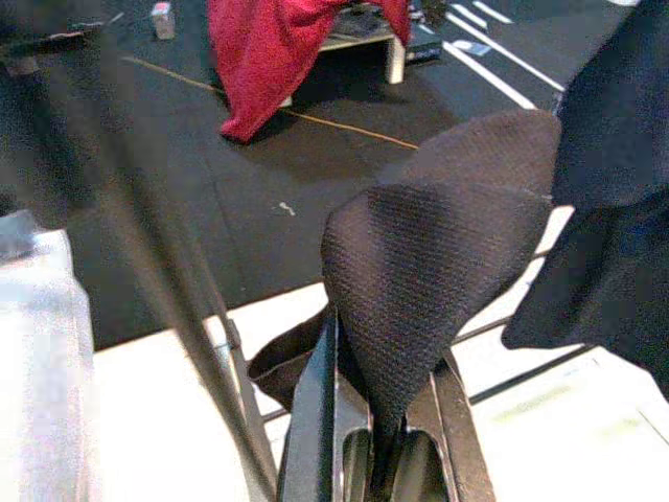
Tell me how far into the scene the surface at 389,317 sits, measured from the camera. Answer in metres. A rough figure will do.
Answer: 0.07 metres
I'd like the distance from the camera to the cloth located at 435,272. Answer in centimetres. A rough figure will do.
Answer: 7 centimetres
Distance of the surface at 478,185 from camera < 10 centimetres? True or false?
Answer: true
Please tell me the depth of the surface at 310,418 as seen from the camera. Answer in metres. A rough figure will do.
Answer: 0.07 metres
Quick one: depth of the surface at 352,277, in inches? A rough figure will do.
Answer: 3 inches
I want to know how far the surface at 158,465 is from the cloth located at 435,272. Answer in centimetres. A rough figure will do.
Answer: 81 centimetres
